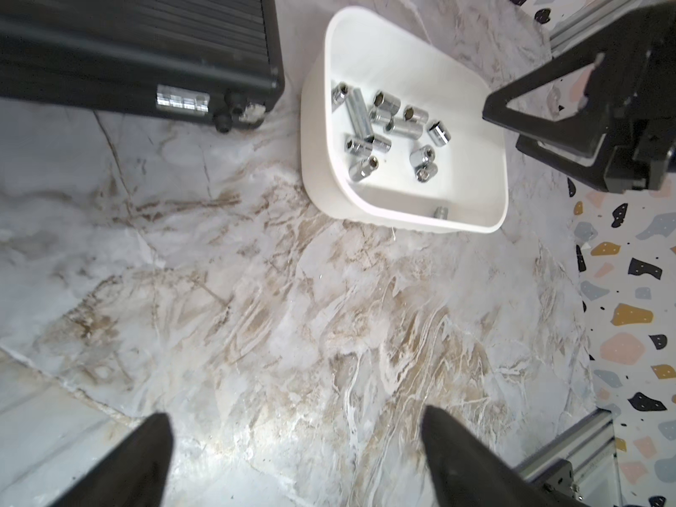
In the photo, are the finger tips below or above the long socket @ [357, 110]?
Below.
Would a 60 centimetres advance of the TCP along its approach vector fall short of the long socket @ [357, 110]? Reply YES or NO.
NO.
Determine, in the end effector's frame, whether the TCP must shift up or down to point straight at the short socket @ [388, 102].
Up.
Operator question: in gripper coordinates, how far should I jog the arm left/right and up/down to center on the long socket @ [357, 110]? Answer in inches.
2.4 inches to the right / 3.5 inches up.
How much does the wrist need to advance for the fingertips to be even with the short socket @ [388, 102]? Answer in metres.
0.285 metres.
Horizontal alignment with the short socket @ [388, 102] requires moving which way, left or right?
Right.
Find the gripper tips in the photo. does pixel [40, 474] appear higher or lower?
Lower.
